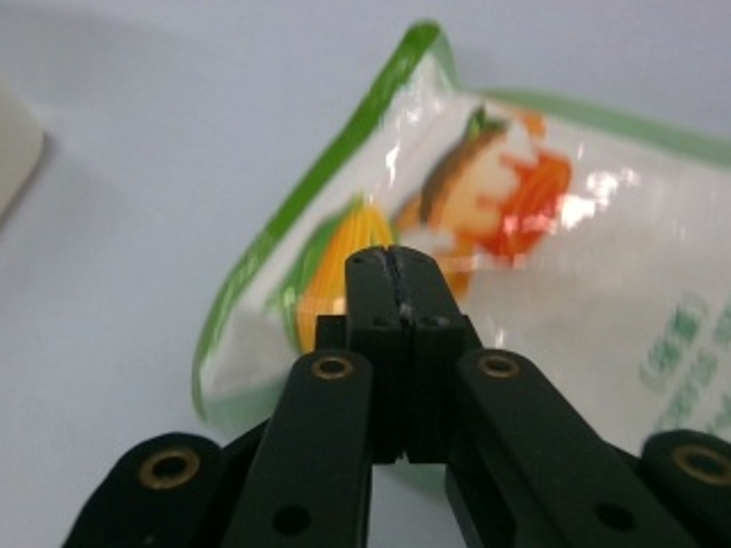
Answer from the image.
Question: How far away does the snack bag at (608, 261) sit from the point where this was shot, in centimetres? Digits only.
Answer: 15.1

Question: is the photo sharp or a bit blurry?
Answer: a bit blurry

Question: What's the z-distance of the point at (62, 398) from the camera, in centimetres? Digits only.
Answer: 17.8

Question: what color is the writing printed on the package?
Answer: green

Question: how far apart the point at (359, 284) and the point at (234, 476)
Give it in centimetres. Digits only.
Answer: 4.1

Question: Any idea how far the snack bag at (608, 261) is from the point at (206, 261), in centimetres? Digits only.
Answer: 13.9

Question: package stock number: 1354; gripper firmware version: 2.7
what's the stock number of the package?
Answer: 1354

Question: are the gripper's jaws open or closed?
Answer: closed

